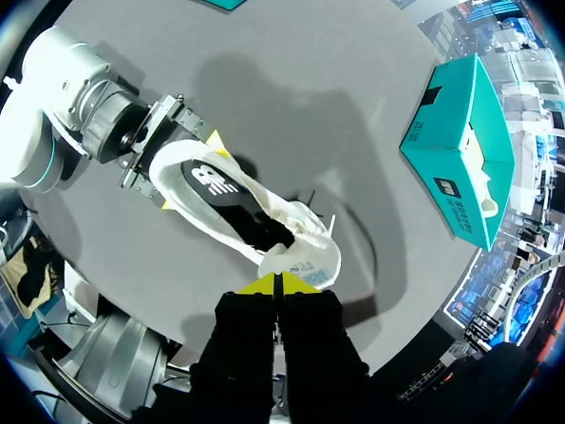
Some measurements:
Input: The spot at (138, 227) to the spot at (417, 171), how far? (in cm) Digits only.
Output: 53
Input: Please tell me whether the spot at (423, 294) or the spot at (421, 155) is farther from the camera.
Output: spot at (423, 294)
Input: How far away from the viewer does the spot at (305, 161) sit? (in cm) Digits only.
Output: 30
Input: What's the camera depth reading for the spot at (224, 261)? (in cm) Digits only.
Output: 32
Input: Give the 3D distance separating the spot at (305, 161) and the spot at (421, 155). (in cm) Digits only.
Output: 21
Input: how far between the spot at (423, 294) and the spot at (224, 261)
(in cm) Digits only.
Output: 57
